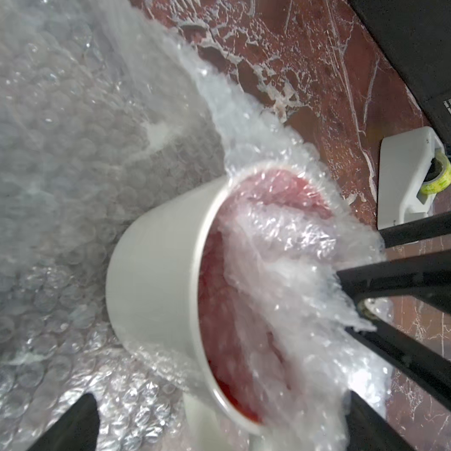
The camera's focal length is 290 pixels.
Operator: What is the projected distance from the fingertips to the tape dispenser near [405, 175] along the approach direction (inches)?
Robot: Around 9.6 in to go.
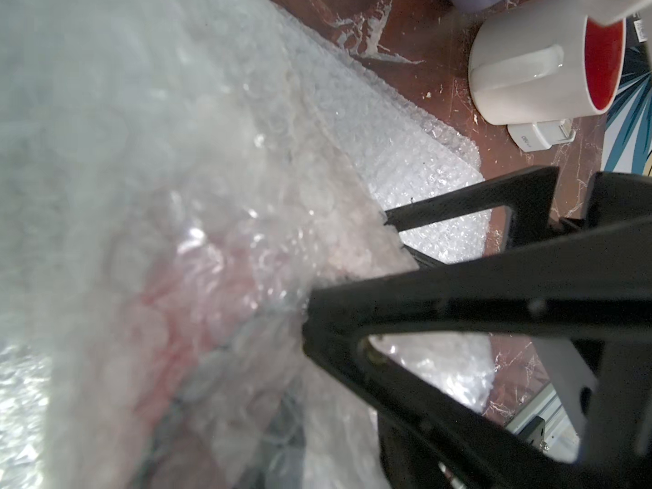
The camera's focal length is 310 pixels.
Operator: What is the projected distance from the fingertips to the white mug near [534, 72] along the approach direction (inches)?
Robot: Around 5.8 in to go.
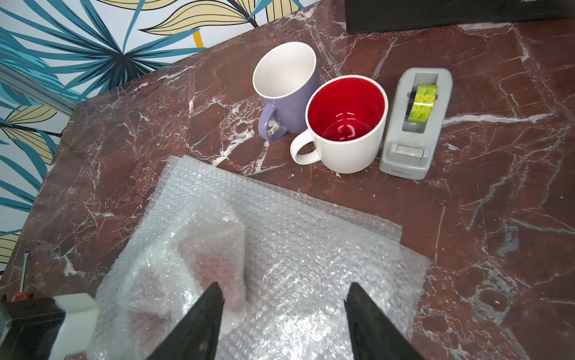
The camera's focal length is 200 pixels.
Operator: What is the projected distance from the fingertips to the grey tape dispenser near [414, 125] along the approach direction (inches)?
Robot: Around 6.8 in to go.
